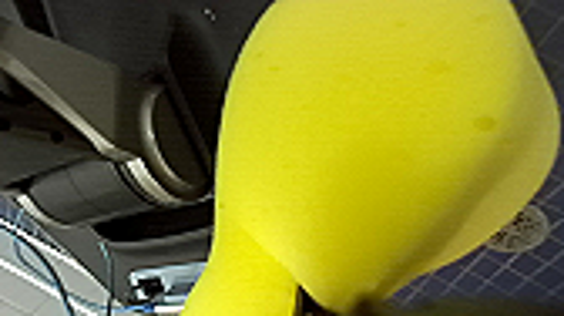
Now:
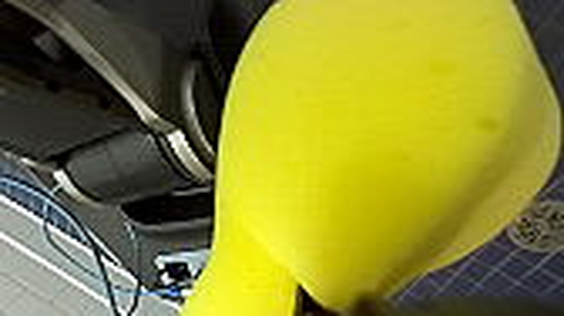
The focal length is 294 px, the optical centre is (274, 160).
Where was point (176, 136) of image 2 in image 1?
[135, 163]
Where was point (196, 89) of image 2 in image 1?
[155, 115]
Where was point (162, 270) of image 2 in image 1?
[135, 287]
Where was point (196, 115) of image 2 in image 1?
[156, 142]
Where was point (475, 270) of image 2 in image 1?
[447, 272]
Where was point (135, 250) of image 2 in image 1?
[109, 267]
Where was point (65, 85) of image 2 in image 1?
[15, 122]
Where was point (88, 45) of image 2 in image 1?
[39, 80]
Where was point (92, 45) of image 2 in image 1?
[43, 80]
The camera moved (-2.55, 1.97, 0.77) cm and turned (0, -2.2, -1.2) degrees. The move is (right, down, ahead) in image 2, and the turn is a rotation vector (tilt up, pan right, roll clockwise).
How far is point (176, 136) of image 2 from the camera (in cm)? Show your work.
Match in image 1: (135, 163)
Lens distortion: small
Without the rotation = (135, 163) rotated by (0, 2.2, 1.2) degrees = (149, 160)
Disparity in x = 149 - 176 = -27 px
Pixels from centre = 149 - 274 = -125 px
Depth = (focal length * move right - pixels from centre * move ahead) / disparity = (294 * (-2.55) - (-125) * 0.77) / (-27) = (-749.7 - (-96.25)) / (-27) = -653.45 / (-27) = 24.2 cm
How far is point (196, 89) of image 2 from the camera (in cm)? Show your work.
Match in image 1: (155, 115)
Lens distortion: small
Without the rotation = (155, 115) rotated by (0, 2.2, 1.2) degrees = (169, 113)
Disparity in x = 169 - 196 = -27 px
Pixels from centre = 169 - 274 = -105 px
Depth = (focal length * move right - pixels from centre * move ahead) / disparity = (294 * (-2.55) - (-105) * 0.77) / (-27) = (-749.7 - (-80.85)) / (-27) = -668.85 / (-27) = 24.8 cm
